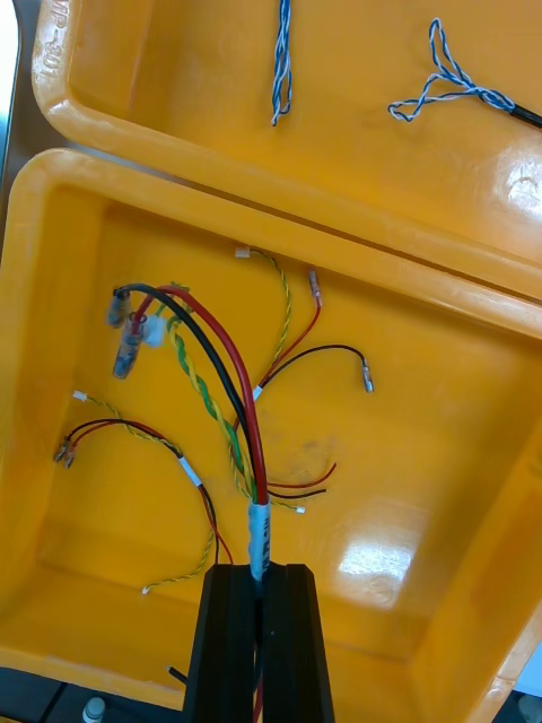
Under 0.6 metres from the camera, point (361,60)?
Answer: Yes.
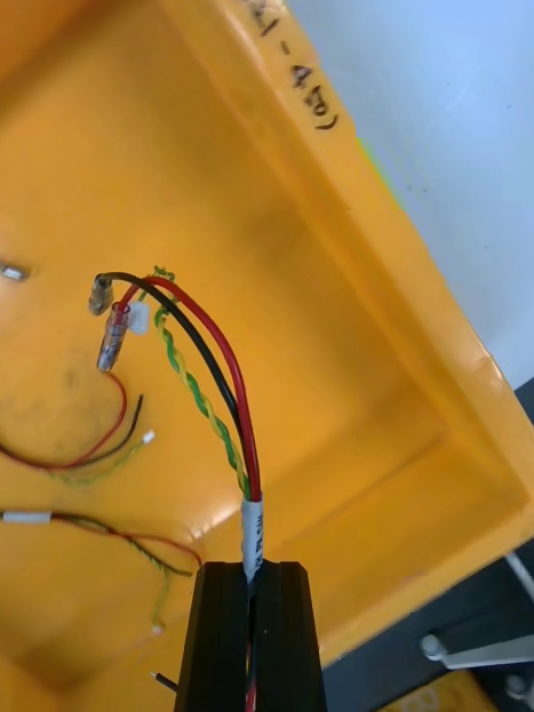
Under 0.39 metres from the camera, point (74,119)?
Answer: Yes.
